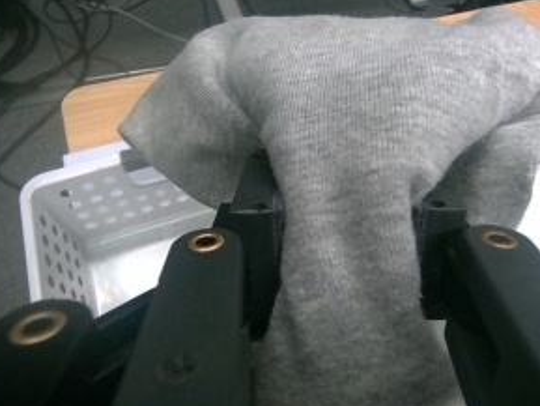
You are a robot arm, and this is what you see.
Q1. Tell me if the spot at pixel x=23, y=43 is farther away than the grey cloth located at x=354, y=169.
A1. Yes

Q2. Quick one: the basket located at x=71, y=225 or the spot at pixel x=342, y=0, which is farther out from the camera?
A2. The spot at pixel x=342, y=0

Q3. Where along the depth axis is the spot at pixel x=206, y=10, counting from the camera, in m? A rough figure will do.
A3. Roughly 1.49 meters

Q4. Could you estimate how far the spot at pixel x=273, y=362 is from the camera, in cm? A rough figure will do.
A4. Roughly 8 centimeters

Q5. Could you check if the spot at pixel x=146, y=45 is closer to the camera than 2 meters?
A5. Yes

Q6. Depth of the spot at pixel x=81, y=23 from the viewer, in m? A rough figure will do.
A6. Roughly 1.43 meters

